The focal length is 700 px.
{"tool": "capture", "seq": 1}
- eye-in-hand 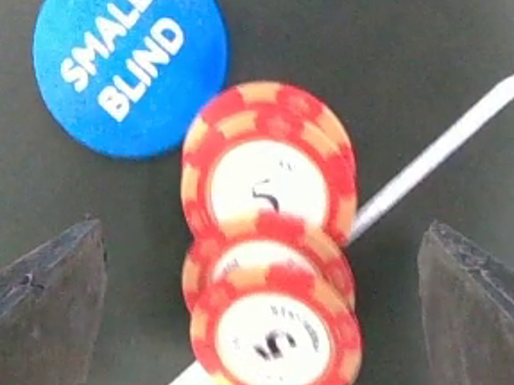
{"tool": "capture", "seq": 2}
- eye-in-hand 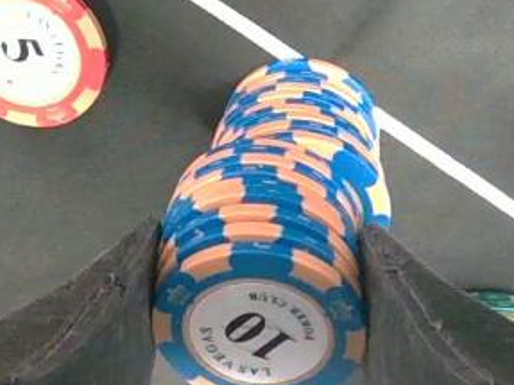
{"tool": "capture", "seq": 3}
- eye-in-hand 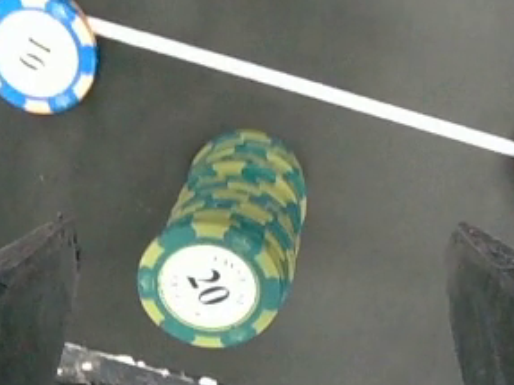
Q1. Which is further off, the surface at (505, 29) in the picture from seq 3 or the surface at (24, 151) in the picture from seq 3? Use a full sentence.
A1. When the surface at (505, 29) in the picture from seq 3 and the surface at (24, 151) in the picture from seq 3 are compared by camera distance, the farther is the surface at (24, 151) in the picture from seq 3.

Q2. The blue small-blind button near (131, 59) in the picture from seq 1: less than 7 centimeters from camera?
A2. No.

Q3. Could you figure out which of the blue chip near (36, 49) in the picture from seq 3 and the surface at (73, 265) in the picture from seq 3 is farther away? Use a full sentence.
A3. Of the two, the blue chip near (36, 49) in the picture from seq 3 and the surface at (73, 265) in the picture from seq 3, the farther is the blue chip near (36, 49) in the picture from seq 3.

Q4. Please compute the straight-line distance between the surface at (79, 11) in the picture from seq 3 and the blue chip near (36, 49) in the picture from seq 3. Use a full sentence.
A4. The direct distance between the surface at (79, 11) in the picture from seq 3 and the blue chip near (36, 49) in the picture from seq 3 works out to 1.9 centimeters.

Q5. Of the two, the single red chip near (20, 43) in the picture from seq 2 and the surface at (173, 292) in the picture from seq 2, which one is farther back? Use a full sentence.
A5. Of the single red chip near (20, 43) in the picture from seq 2 and the surface at (173, 292) in the picture from seq 2, the one farther from the camera is the single red chip near (20, 43) in the picture from seq 2.

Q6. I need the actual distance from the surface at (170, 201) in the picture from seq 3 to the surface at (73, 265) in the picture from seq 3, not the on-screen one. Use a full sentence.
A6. The surface at (73, 265) in the picture from seq 3 lies at a distance from the surface at (170, 201) in the picture from seq 3 of about 10.8 centimeters.

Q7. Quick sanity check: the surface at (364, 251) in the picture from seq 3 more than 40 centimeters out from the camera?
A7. No.

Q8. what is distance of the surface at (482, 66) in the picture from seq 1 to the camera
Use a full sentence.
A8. The camera's distance to the surface at (482, 66) in the picture from seq 1 comes out to 15.1 centimeters.

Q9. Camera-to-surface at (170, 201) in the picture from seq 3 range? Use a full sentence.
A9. The distance from the camera to the surface at (170, 201) in the picture from seq 3 is 25.9 centimeters.

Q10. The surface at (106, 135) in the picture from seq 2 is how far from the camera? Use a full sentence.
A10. The z-distance from the camera to the surface at (106, 135) in the picture from seq 2 is 18.9 centimeters.

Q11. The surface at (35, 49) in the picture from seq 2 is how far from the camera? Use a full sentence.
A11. Along the camera's viewing axis, the surface at (35, 49) in the picture from seq 2 is 16.5 centimeters out.

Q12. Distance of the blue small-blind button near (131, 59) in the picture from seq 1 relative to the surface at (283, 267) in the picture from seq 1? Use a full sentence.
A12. The segment joining the surface at (283, 267) in the picture from seq 1 and the blue small-blind button near (131, 59) in the picture from seq 1 has a length of 6.0 centimeters.

